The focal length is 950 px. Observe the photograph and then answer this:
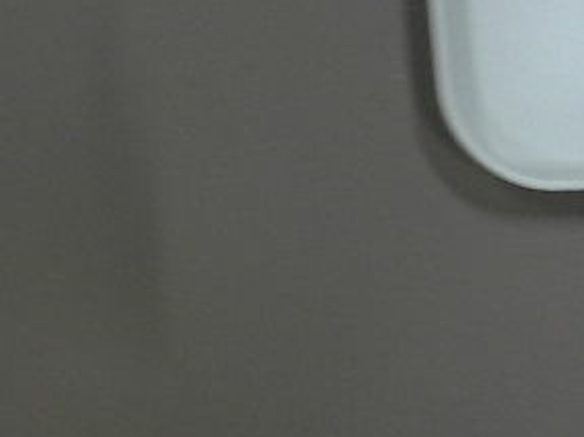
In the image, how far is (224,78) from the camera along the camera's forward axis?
315 millimetres

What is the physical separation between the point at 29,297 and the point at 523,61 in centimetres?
18.1

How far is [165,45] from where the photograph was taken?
0.315 meters

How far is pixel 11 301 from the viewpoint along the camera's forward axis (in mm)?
298

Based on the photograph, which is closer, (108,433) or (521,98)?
(108,433)

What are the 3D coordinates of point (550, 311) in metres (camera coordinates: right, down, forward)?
(0.083, 0.030, 0.309)

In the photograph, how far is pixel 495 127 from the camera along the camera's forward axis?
0.316 meters

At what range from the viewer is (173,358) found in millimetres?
299

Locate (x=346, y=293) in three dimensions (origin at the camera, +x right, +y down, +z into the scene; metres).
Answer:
(0.018, 0.024, 0.306)

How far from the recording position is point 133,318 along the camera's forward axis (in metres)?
0.300

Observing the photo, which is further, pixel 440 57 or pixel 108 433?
pixel 440 57

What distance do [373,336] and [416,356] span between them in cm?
1.5

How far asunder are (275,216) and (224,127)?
3.4 cm

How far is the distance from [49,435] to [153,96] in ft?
0.373

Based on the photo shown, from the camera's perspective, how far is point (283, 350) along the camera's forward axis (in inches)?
11.86

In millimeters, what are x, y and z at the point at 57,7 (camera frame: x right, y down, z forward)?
(-79, -71, 315)

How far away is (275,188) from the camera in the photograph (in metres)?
0.310

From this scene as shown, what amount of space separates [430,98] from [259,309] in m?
0.091

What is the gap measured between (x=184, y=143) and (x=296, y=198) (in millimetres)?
41

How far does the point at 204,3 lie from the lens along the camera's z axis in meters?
0.318
